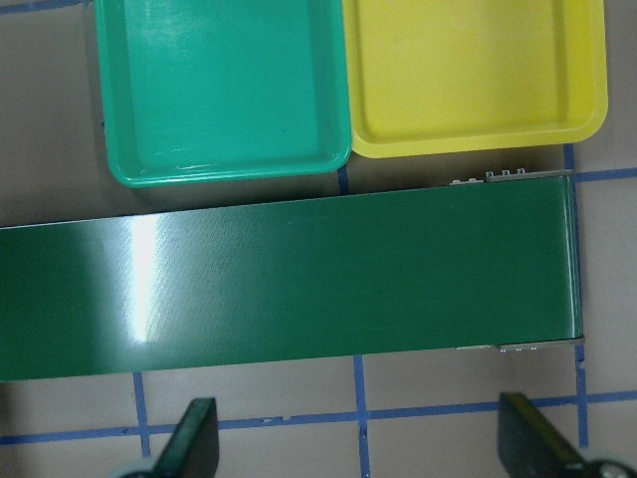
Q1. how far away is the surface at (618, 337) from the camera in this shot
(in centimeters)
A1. about 49.6 centimeters

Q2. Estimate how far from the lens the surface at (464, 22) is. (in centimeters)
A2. about 47.4 centimeters

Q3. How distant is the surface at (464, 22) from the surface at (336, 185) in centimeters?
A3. about 21.1 centimeters

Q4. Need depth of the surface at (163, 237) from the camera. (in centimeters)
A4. about 43.6 centimeters

